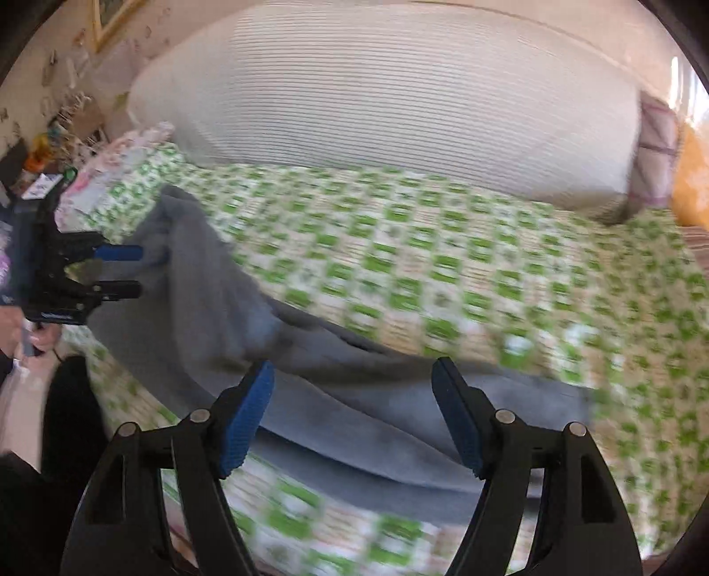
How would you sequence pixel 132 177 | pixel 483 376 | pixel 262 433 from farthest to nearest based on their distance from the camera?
1. pixel 132 177
2. pixel 483 376
3. pixel 262 433

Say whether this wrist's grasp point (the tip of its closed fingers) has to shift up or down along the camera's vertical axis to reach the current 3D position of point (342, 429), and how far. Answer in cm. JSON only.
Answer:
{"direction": "down", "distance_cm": 5.3}

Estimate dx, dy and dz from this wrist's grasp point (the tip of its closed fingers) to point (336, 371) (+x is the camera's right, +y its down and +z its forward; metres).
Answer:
(-0.015, 0.031, 0.099)

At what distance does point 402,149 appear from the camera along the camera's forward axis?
0.477 metres

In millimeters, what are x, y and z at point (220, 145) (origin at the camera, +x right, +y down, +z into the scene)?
(-351, -393, 591)

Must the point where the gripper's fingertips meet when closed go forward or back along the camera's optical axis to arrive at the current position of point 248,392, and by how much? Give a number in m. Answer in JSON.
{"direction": "back", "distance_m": 0.041}

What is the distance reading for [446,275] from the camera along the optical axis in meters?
0.303

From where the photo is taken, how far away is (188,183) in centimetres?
53.8

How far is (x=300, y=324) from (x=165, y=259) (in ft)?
0.861

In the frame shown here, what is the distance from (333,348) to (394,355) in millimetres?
55

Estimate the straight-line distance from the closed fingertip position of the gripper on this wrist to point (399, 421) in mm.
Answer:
82

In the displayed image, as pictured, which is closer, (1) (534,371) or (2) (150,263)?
(1) (534,371)

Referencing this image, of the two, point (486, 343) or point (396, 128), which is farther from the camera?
point (396, 128)

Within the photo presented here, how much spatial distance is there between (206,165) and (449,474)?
87.0 centimetres

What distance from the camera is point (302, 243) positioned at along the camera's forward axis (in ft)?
1.211

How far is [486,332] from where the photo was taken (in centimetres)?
25.0

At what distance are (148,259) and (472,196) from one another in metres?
0.531

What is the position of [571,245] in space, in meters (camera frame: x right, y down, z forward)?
(0.331, -0.071, 0.310)

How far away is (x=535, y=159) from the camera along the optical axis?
0.377 meters

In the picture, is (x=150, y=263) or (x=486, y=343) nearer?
(x=486, y=343)

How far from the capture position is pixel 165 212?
0.401m

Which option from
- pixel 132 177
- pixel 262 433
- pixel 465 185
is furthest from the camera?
pixel 132 177

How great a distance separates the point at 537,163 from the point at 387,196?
0.305m

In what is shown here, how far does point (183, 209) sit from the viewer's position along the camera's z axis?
0.381 meters

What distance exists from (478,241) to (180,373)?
393 mm

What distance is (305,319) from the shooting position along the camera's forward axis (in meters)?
0.276

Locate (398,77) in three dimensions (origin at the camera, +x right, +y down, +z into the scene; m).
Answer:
(0.084, -0.391, 0.379)
